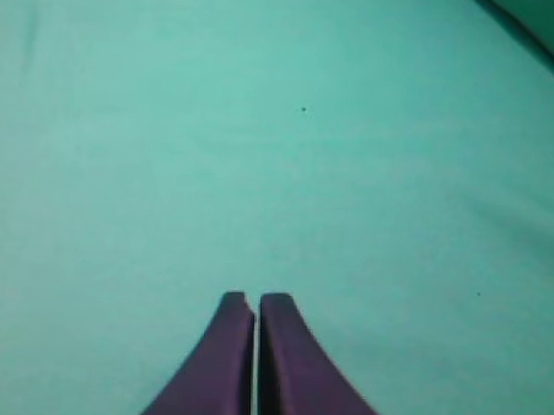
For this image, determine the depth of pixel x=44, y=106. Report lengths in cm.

40 cm

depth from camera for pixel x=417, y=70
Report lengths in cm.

44 cm

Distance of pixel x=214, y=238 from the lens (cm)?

30 cm

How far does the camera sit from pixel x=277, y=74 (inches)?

17 in

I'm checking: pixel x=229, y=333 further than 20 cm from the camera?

No

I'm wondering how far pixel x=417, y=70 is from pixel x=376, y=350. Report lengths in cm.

24 cm

